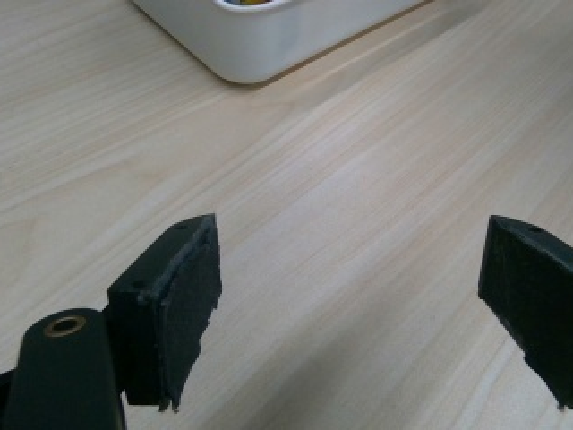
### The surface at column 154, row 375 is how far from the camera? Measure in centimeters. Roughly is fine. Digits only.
7

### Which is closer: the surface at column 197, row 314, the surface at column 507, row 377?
surface at column 197, row 314

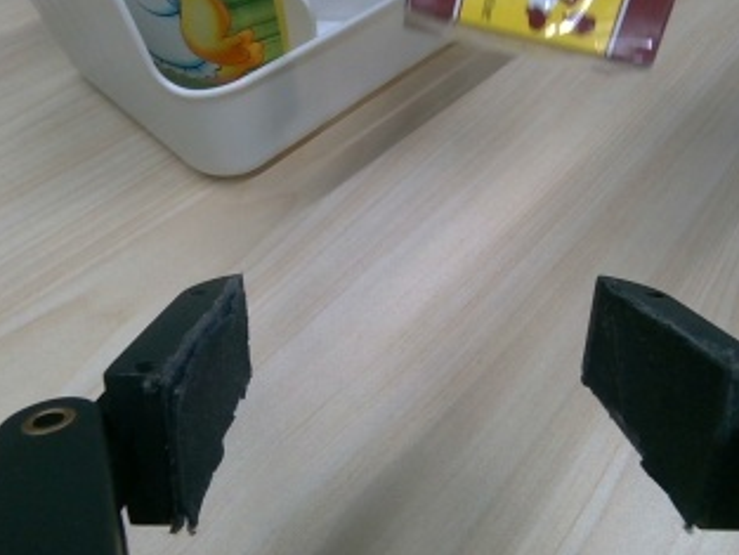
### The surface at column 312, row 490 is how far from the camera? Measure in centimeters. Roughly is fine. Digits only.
15

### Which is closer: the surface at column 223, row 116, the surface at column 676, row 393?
surface at column 676, row 393

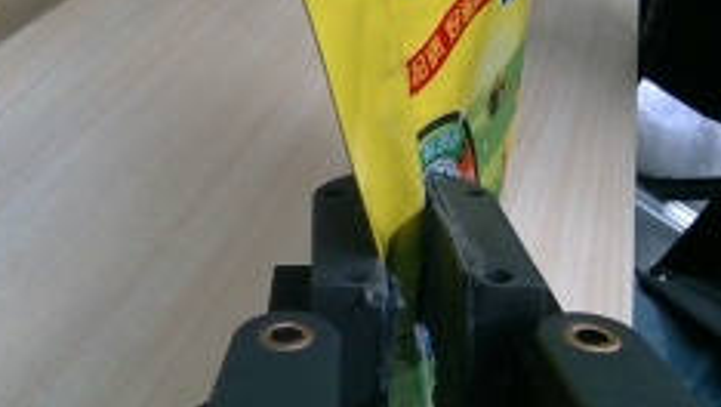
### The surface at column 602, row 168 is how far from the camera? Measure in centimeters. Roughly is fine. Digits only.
30

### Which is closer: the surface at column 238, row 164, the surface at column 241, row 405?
surface at column 241, row 405

